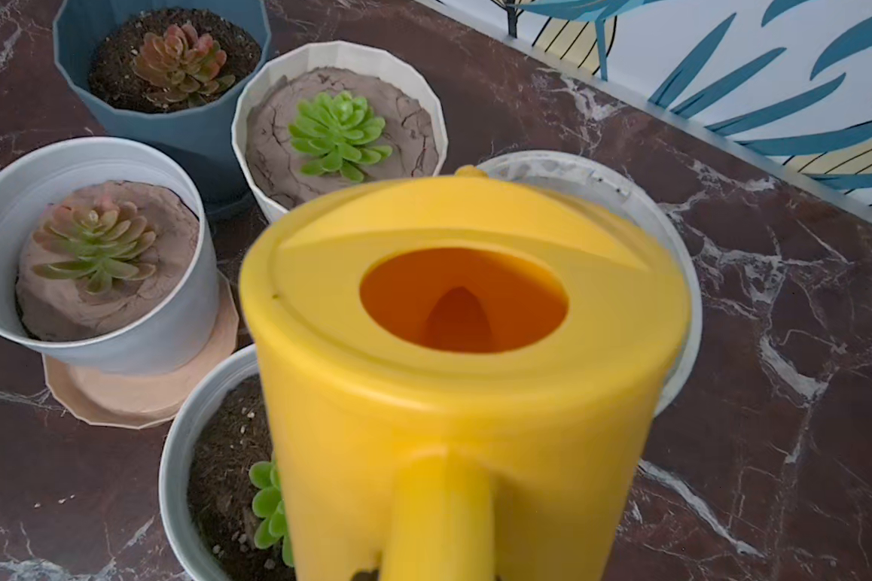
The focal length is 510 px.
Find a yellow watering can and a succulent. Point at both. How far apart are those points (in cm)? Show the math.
Yellow watering can: pixel (483, 426), depth ≈ 7.5 cm
Succulent: pixel (177, 62), depth ≈ 35.1 cm
Difference across the image ≈ 25.2 cm
Depth difference = 35.1 - 7.5 = 27.6 cm
Distance = sqrt(difference across the image^2 + depth difference^2) = sqrt(25.2^2 + 27.6^2) = 37.4 cm
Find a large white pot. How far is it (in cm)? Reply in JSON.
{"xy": [202, 404], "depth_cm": 27.9}
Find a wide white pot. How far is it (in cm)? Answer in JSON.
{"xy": [157, 342], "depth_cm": 30.3}
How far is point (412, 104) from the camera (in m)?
0.362
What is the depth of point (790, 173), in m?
0.549
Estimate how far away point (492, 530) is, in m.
0.073
